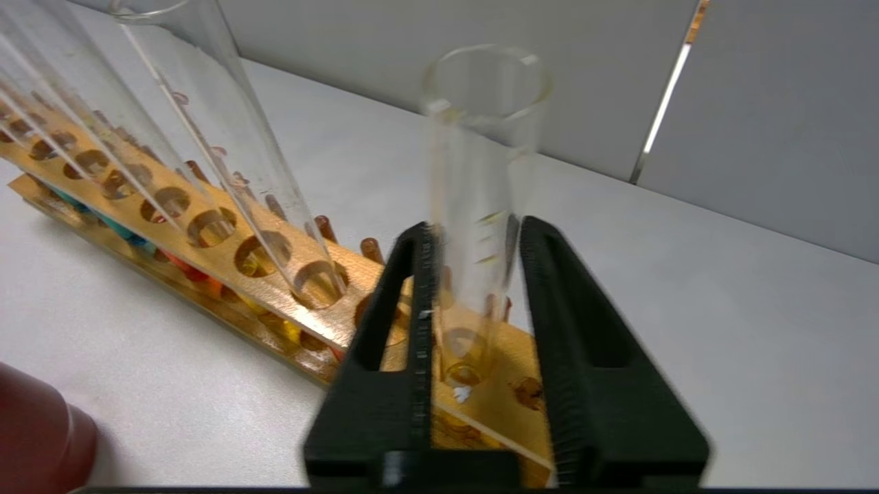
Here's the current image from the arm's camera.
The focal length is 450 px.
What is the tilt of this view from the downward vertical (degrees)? ~38 degrees
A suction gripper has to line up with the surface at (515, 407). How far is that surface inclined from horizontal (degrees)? ~3 degrees
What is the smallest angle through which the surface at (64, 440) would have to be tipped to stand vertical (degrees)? ~6 degrees
